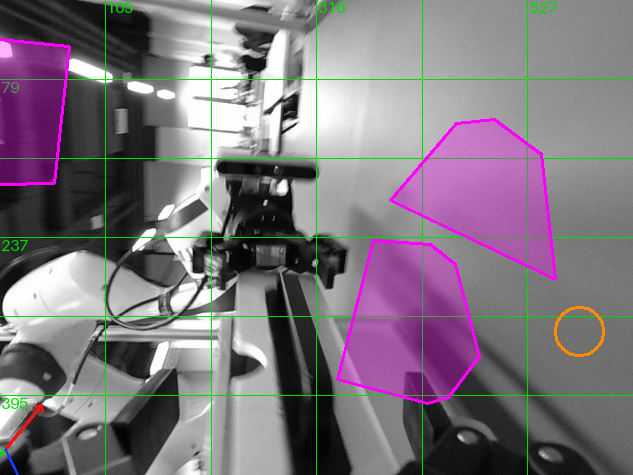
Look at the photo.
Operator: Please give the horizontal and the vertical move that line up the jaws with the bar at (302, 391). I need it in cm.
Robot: Approximately 0.3 cm to the right and 1.6 cm down.
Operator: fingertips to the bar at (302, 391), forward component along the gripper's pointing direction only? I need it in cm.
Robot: About 1.9 cm.
